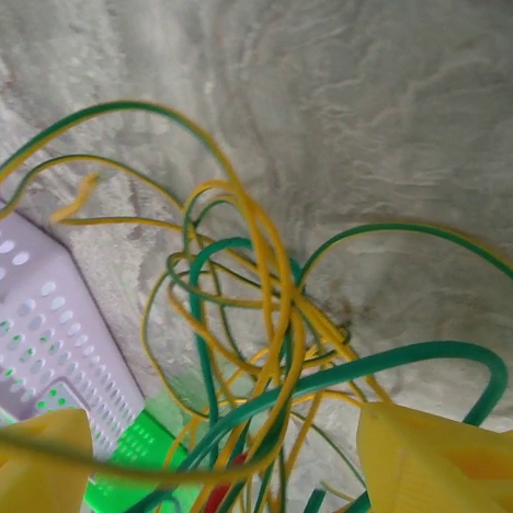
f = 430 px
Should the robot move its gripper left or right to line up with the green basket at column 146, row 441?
left
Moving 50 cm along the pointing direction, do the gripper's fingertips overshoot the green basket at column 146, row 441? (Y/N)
Y
